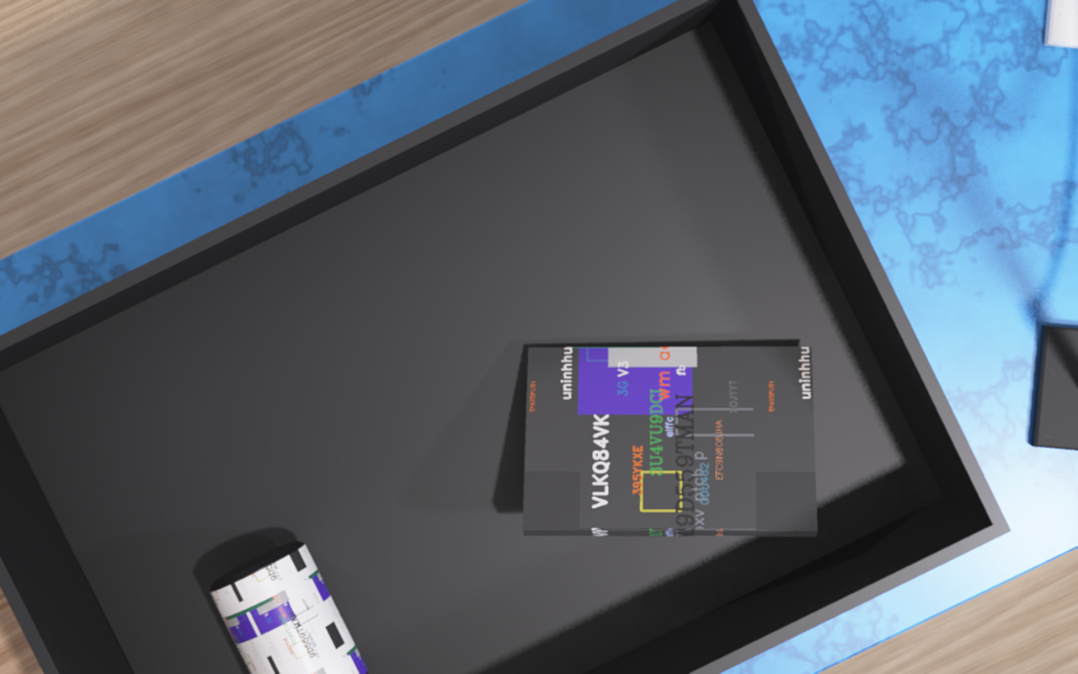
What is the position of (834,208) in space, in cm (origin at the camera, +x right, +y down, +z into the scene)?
(19.2, -8.3, 135.3)

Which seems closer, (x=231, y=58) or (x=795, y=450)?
(x=795, y=450)

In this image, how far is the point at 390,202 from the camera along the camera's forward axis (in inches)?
59.06

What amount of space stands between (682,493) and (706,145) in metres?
0.254

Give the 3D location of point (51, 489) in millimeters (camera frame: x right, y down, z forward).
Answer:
(-353, 110, 1507)

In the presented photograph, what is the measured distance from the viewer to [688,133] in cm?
149.8

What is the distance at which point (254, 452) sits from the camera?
4.940ft

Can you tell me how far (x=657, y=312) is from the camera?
150.2 cm

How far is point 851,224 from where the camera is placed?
1.333 meters

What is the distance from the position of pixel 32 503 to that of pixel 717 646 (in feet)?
1.609

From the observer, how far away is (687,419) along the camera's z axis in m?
1.460

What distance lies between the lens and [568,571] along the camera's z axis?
1.508m

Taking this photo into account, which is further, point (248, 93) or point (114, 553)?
point (248, 93)

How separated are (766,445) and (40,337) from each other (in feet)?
1.639

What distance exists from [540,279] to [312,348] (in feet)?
0.563

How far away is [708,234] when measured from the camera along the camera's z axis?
1500 millimetres

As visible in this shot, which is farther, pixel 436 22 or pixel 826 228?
pixel 436 22
